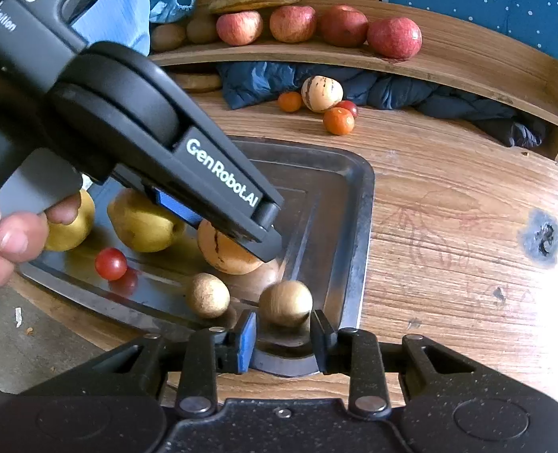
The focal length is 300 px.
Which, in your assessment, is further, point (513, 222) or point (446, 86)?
point (446, 86)

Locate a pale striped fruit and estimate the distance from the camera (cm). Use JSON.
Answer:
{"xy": [320, 93], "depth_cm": 30.9}

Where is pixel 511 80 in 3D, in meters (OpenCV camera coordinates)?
(0.337, -0.223, 0.299)

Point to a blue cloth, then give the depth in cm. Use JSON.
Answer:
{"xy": [400, 87], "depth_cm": 32.4}

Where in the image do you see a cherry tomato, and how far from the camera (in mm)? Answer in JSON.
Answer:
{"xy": [110, 264], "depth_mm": 187}

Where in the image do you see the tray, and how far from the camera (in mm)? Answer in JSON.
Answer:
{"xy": [336, 237], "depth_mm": 216}

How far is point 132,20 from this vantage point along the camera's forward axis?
1.080 feet

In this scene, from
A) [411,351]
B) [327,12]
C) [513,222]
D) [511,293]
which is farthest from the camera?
[327,12]

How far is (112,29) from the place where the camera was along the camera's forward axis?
323 mm

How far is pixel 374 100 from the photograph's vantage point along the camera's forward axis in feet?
1.131

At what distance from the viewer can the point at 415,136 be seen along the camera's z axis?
30.7 cm

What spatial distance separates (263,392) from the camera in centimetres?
14.6

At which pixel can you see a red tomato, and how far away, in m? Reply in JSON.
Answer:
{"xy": [348, 107], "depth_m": 0.316}

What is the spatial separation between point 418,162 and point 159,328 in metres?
0.269

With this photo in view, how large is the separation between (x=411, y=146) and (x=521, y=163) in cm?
16.0

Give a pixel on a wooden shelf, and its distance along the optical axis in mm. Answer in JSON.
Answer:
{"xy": [459, 63], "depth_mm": 322}

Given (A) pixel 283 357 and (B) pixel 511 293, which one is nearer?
(A) pixel 283 357

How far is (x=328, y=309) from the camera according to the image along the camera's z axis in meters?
0.174

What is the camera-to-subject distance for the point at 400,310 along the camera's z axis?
0.174 m

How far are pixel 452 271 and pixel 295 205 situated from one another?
133 mm

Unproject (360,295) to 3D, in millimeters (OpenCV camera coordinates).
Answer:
(48, 41, 169)

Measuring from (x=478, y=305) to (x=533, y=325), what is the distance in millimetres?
54

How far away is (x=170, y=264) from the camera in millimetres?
207
